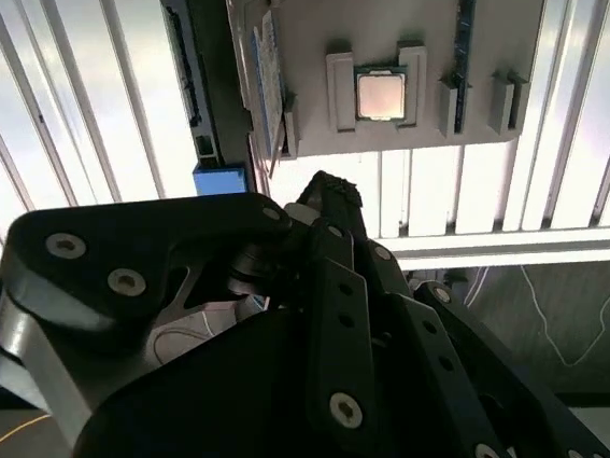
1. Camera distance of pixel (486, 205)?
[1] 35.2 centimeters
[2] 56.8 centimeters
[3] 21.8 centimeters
[1]
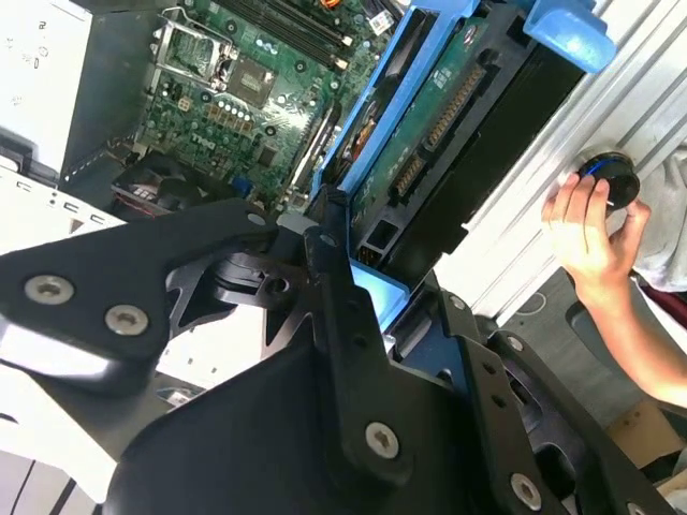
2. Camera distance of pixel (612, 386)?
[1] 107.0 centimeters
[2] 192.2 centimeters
[2]
